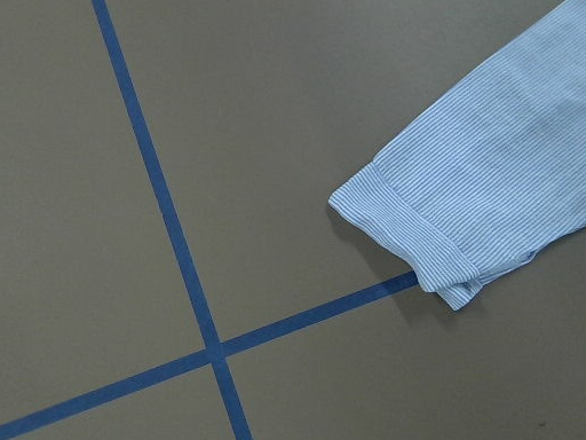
Query: What is the direct line distance between the point at (559,427) and the point at (458,230) (centimeters)?
Result: 14.1 cm
Query: how far is it the point at (433,128) to the point at (297,316)
Report lengths in centimeters.
Result: 16.9 cm
Query: What's the camera's distance to the point at (56,178) (centimeters)?
Result: 36.9 cm
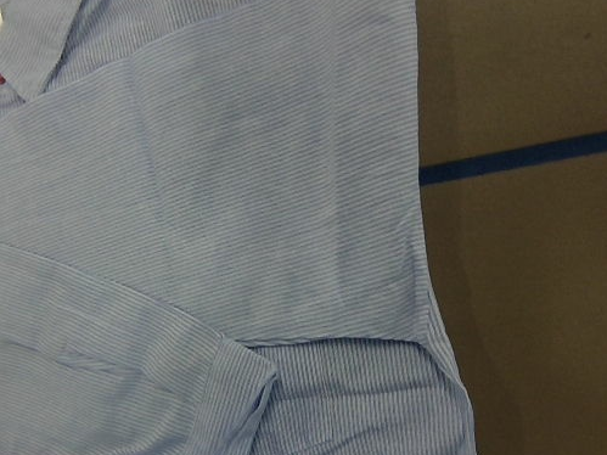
Query: What is the direct line distance between the point at (440,179) and the point at (170,157) (centimeters)?
Result: 15.8 cm
Query: how far is it the point at (221,190) to the point at (102,213)
Report lengths in centimeters.
Result: 8.6 cm
Query: What's the camera's distance to the point at (470,365) (centimeters)?
Result: 29.8 cm
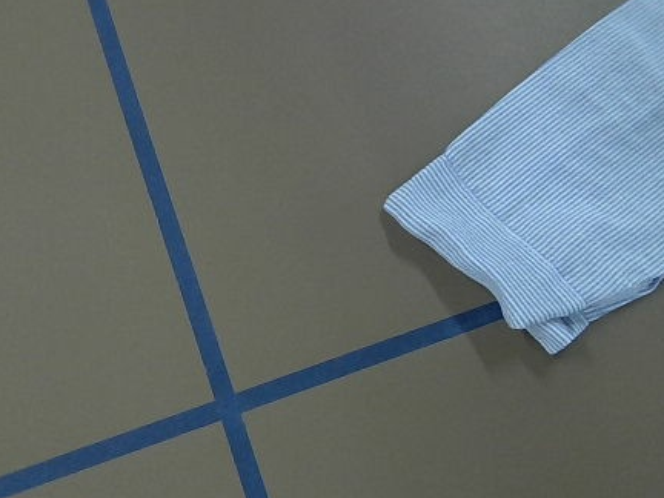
Query: What is the direct line distance between the point at (469,112) and the point at (215,357) (centimeters)?
Result: 18.9 cm
Query: how far is it the point at (340,409) to the point at (175,48)
Report lengths in centimeters.
Result: 21.1 cm
Query: What's the camera's distance to the point at (340,409) (centimeters)?
Result: 34.8 cm
